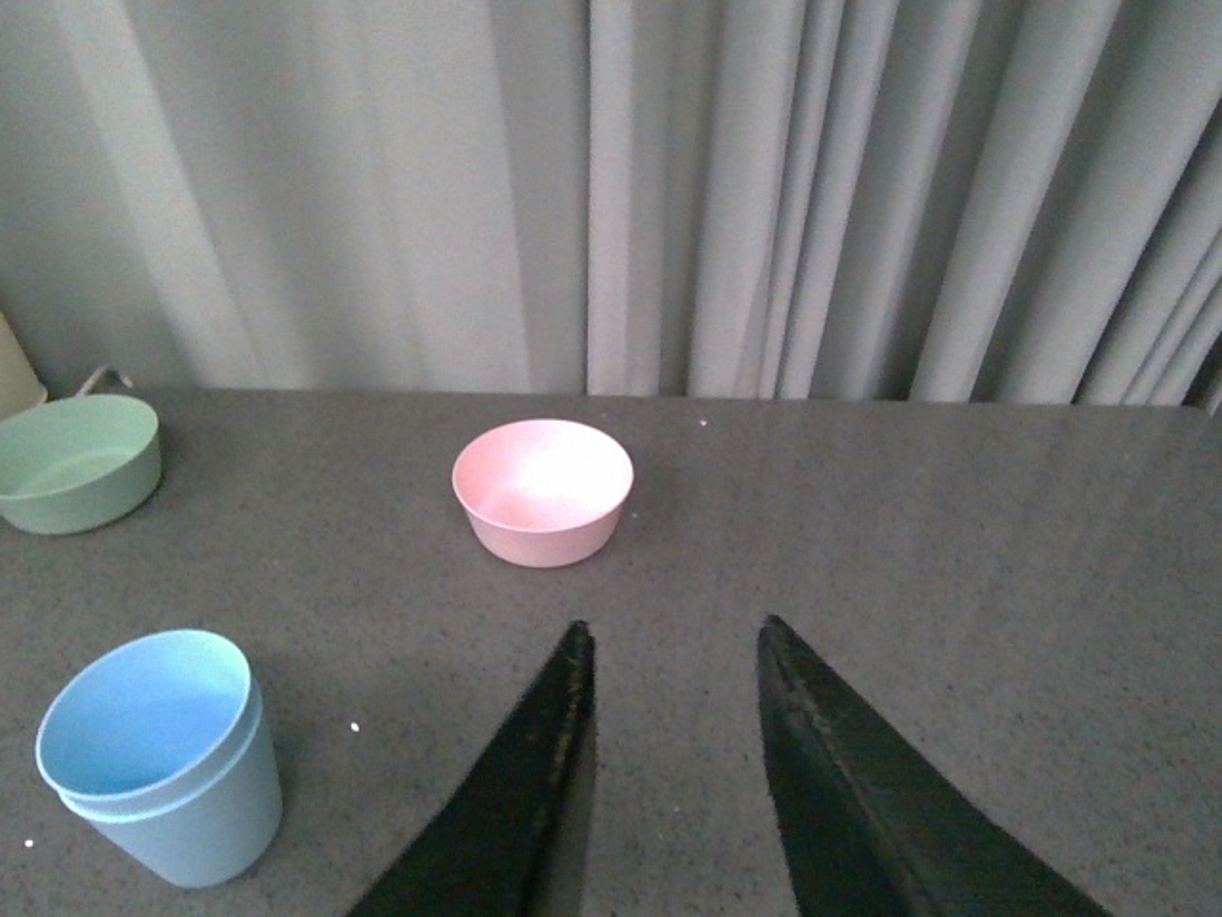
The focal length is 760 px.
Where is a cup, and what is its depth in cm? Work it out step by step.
Position in the image: (155, 740)
Edge pixels: (82, 673), (278, 823)
Size in the image = √((278 − 82)² + (823 − 673)²) = 247 px
Real size ≈ 10.6 cm
Distance from the camera = focal length × real size ÷ size in the image = 760 × 10.6 ÷ 247 = 32.6 cm
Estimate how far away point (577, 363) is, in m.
0.67
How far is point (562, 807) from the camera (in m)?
0.07
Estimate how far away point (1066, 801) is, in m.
0.38
